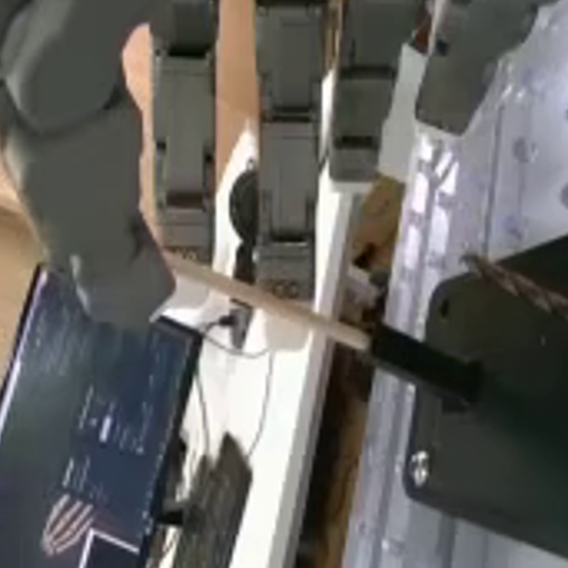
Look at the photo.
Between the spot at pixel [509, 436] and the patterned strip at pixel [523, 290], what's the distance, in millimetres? 69 mm
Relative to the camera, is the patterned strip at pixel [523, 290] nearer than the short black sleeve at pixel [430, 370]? yes
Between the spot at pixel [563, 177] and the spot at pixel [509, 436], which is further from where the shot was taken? the spot at pixel [563, 177]
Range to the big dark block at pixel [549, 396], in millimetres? 139 mm
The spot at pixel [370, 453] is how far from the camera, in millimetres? 244 mm
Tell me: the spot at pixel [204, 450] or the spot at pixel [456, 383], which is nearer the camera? the spot at pixel [456, 383]
